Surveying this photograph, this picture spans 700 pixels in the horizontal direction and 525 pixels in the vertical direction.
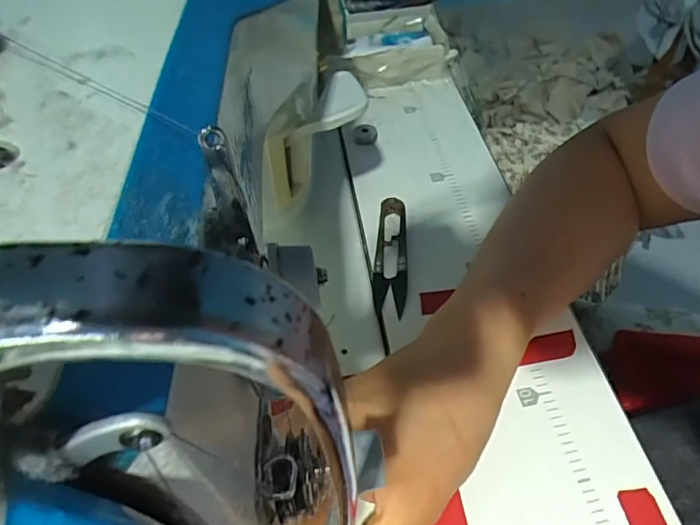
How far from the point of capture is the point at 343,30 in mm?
358

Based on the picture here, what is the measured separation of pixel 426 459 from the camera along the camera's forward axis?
0.207m

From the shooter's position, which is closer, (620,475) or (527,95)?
(620,475)

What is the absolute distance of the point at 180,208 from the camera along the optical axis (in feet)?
0.323

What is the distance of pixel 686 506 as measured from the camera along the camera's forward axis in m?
0.383

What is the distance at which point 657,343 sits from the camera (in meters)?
0.538

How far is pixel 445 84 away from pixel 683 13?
4.131ft

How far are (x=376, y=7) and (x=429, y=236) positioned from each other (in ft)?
0.979

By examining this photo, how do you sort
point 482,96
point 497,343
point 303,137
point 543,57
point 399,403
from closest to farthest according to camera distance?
point 399,403 → point 497,343 → point 303,137 → point 482,96 → point 543,57

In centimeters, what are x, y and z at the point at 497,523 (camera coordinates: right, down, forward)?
(7.2, 12.6, 24.7)

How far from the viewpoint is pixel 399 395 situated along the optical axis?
0.702 feet

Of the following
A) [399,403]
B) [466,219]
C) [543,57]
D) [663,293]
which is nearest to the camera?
[399,403]

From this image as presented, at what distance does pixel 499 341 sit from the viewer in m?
0.234

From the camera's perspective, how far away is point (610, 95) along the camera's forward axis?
5.661 feet

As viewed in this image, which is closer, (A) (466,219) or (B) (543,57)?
(A) (466,219)

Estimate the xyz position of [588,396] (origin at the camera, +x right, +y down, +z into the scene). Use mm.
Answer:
(133, 75, 281)

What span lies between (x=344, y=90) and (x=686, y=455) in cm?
38.9

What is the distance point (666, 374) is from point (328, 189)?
40.7cm

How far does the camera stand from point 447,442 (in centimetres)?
21.0

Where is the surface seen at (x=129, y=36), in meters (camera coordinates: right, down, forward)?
(-0.132, -0.137, 0.327)

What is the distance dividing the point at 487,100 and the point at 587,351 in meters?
1.586

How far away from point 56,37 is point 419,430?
0.321 m

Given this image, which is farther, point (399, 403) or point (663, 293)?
point (663, 293)
